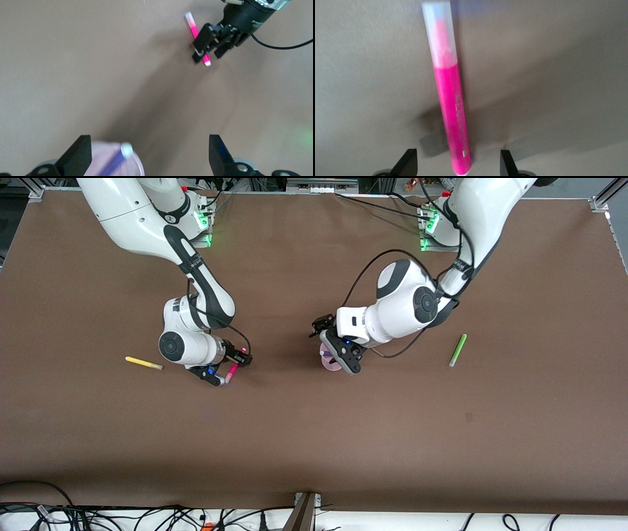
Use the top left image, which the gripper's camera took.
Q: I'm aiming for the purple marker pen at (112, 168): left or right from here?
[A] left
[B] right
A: A
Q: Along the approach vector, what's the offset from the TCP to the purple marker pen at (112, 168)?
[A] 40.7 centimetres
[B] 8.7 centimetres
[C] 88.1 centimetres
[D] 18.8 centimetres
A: B
